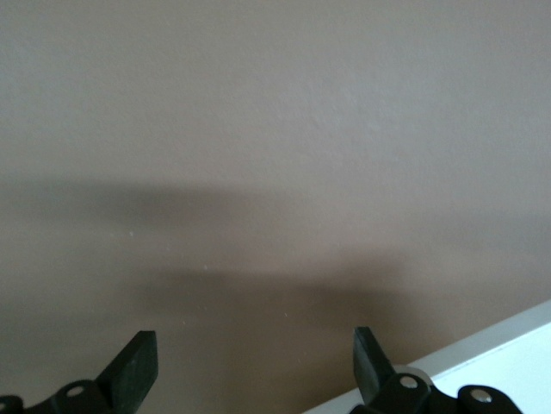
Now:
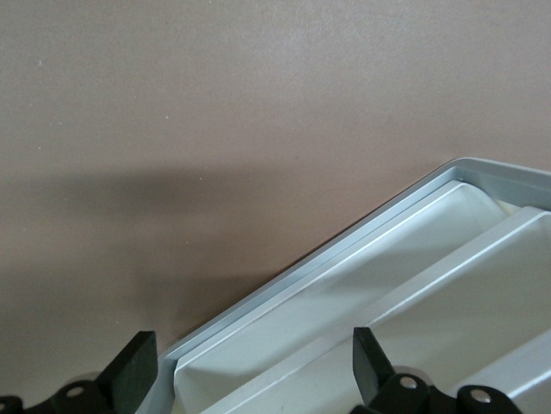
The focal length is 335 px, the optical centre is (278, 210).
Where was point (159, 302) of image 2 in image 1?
out of view
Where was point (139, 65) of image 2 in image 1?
[274, 277]
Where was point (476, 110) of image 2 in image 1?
hidden
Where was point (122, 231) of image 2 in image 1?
[224, 390]
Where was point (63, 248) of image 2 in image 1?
[172, 397]
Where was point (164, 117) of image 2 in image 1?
[281, 314]
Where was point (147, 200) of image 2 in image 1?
[251, 370]
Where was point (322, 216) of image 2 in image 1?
hidden
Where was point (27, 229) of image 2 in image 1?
hidden
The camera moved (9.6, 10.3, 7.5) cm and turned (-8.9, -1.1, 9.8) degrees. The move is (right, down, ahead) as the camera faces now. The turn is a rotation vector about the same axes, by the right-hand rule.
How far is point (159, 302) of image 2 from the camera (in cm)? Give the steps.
Match in image 1: out of view, so can't triangulate
Depth by eye: about 26.4 cm
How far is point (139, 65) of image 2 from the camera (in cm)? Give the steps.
Match in image 1: (274, 277)
Lens distortion: small
Without the rotation = (274, 277) rotated by (8.9, 1.1, -9.8) degrees = (287, 224)
Disparity in y = 224 - 65 = 159 px
Pixels from centre = 224 - 210 = 14 px
Depth = (focal length * move down - pixels from centre * move ahead) / disparity = (335 * 10.3 - 14 * 7.5) / 159 = (3450.5 - 105) / 159 = 3345.5 / 159 = 21.0 cm
